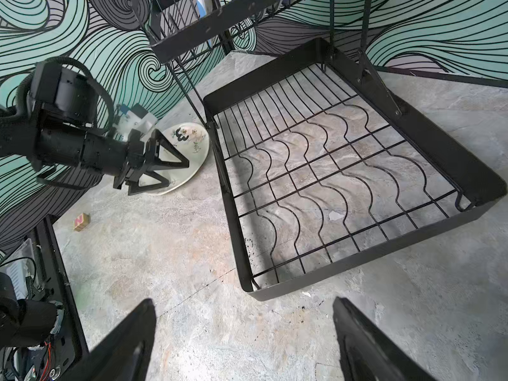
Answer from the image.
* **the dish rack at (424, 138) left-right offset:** 235 mm right
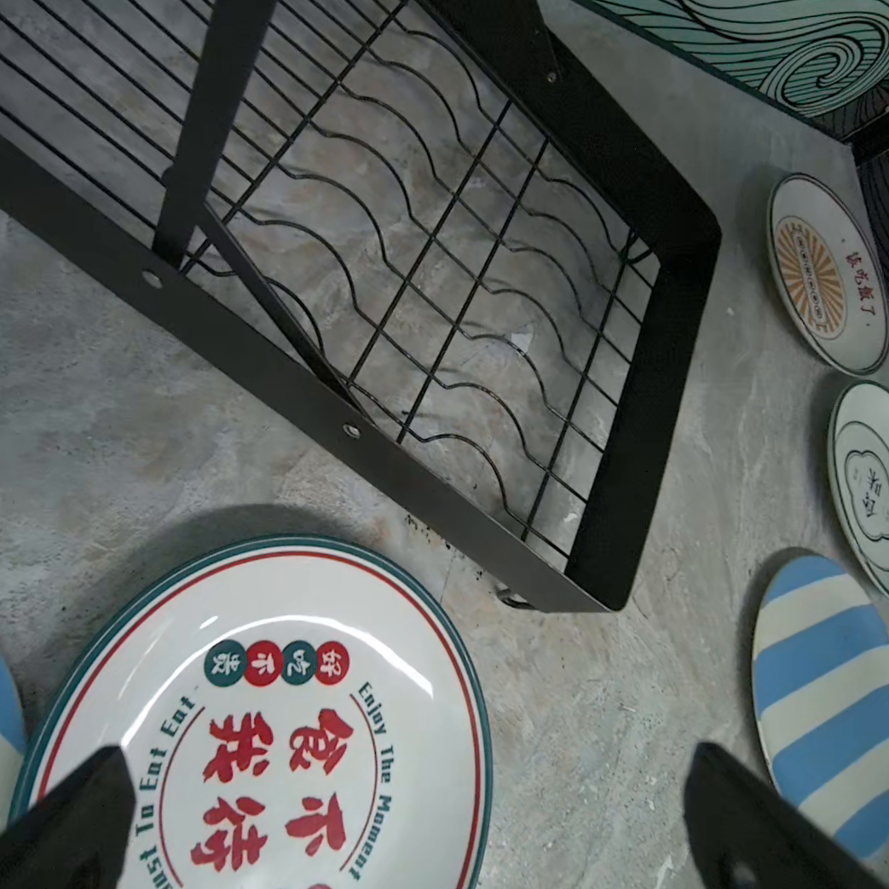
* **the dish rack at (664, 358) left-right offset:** 167 mm right
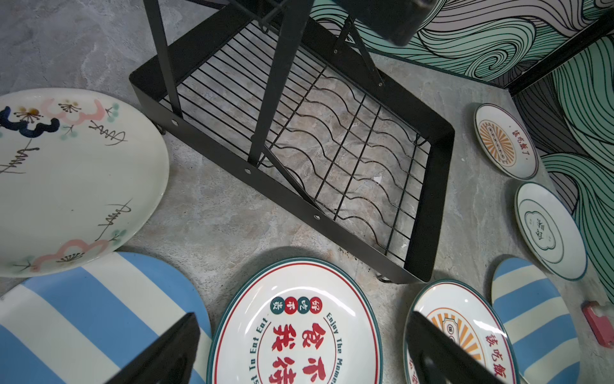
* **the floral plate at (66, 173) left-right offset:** 258 mm left
